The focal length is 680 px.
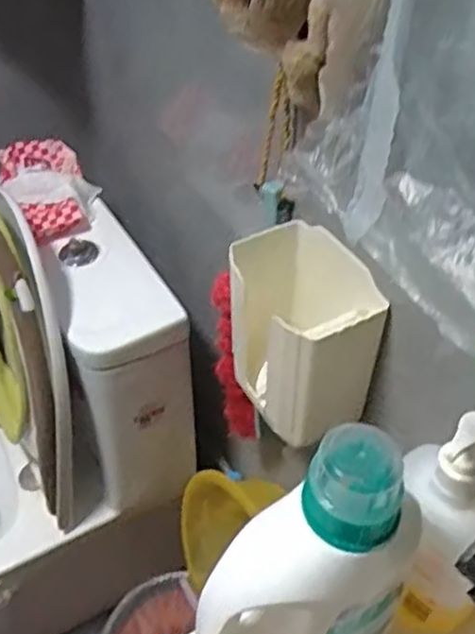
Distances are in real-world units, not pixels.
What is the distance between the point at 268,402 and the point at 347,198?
1.356 feet

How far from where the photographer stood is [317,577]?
1.340ft

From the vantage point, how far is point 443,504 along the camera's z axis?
1.556 ft

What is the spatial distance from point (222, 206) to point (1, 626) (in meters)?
0.774

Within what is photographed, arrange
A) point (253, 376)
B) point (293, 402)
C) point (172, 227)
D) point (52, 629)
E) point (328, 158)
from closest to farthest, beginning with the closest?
point (328, 158), point (293, 402), point (253, 376), point (172, 227), point (52, 629)

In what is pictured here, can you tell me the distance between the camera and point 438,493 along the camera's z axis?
47.2 cm

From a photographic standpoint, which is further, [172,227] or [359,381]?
[172,227]

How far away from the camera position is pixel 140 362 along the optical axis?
2.745 ft

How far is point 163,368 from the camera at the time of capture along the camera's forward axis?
0.864 m

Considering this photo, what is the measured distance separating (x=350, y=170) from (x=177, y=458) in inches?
31.37

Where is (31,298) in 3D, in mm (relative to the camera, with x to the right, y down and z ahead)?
(-245, -22, 787)

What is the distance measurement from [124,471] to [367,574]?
62.4cm

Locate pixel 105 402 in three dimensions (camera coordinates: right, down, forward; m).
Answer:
(-0.171, 0.110, 0.873)

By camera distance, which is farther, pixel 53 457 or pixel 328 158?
pixel 53 457

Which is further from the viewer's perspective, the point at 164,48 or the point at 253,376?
the point at 164,48

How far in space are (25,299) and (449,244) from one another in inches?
25.48

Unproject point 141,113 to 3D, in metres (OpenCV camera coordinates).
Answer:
(-0.151, -0.318, 1.027)

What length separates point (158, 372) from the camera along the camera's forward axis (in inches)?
34.01

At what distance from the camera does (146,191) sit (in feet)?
3.502

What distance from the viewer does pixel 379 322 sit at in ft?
1.875

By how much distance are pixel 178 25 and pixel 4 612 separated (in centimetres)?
96.0

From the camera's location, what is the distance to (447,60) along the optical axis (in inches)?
8.07

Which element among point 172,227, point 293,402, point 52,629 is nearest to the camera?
point 293,402
